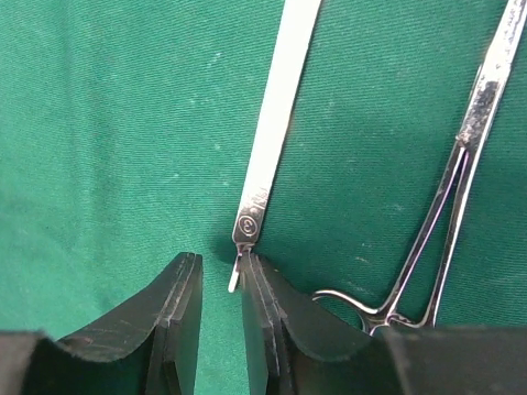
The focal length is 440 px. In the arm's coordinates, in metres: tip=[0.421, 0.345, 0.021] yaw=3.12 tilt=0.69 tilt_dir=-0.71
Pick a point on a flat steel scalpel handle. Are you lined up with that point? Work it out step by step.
Flat steel scalpel handle: at (285, 105)
Spot straight below the gripper: (223, 248)
Gap right in the picture ≈ 0.021 m
Gap up in the picture ≈ 0.054 m
Picture right, in the arm's axes = (cos(yaw), sin(yaw)) = (cos(3.12), sin(3.12)) = (-1.000, 0.022)
Picture up, in the arm's axes = (-sin(yaw), cos(yaw)) = (-0.022, -1.000)
Move = gap right × picture right + gap up × picture up = 0.021 × (-1.000, 0.022) + 0.054 × (-0.022, -1.000) = (-0.022, -0.054) m
Target = tip + move = (0.421, 0.345) + (-0.022, -0.054) = (0.399, 0.291) m
Distance to move = √((-0.022)² + (-0.054)²) = 0.058 m
Lined up (within 0.02 m)? 0.058 ≥ 0.02, so no
